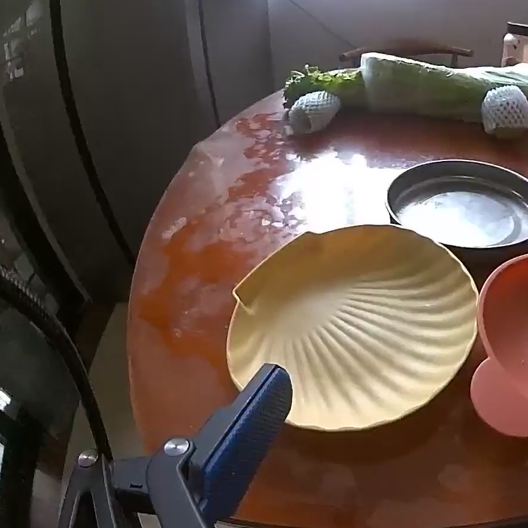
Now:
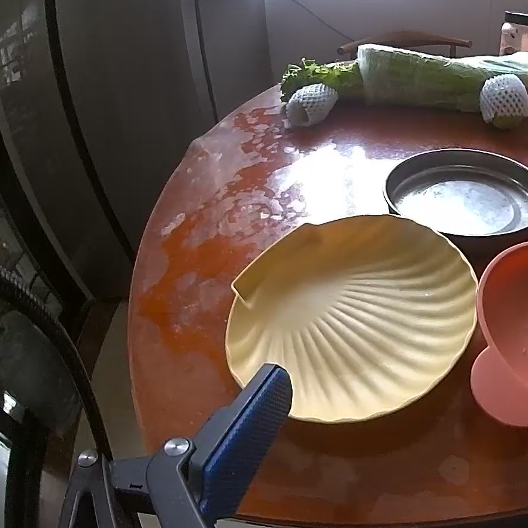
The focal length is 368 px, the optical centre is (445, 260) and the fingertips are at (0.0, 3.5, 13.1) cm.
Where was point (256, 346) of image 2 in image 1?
[256, 352]
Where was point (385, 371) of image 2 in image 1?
[386, 380]
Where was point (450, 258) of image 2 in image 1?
[451, 269]
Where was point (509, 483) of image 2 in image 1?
[508, 491]
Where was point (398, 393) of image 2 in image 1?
[398, 402]
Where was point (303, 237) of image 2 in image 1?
[304, 246]
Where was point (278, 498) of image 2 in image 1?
[277, 504]
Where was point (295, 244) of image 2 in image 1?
[296, 252]
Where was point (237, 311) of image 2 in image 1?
[239, 317]
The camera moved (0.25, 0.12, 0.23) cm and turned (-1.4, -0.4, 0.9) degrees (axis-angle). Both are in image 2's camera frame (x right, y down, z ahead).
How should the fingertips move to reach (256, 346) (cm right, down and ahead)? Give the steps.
In image 1: (256, 352)
Lens distortion: too large to triangulate
Depth ≈ 18.5 cm
Right of the camera ≈ -10.8 cm
Down from the camera ≈ 4.9 cm
From the fingertips = (right, down, depth) - fingertips = (-10.8, 4.9, 18.5) - (0.0, 3.5, 13.1) = (-10.8, 1.4, 5.4) cm
Would closing now pinch that exact spot? no
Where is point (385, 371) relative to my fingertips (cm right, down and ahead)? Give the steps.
In image 1: (386, 380)
Lens distortion: small
With the camera's turn undone = (386, 380) rotated by (1.4, 0.4, -0.9) degrees = (391, 371)
Disparity in x = 391 - 385 = 6 px, too small to triangulate
Depth ≈ 18.9 cm
Right of the camera ≈ -3.2 cm
Down from the camera ≈ 6.0 cm
From the fingertips = (right, down, depth) - fingertips = (-3.2, 6.0, 18.9) - (0.0, 3.5, 13.1) = (-3.2, 2.5, 5.8) cm
Would closing now pinch that exact spot? no
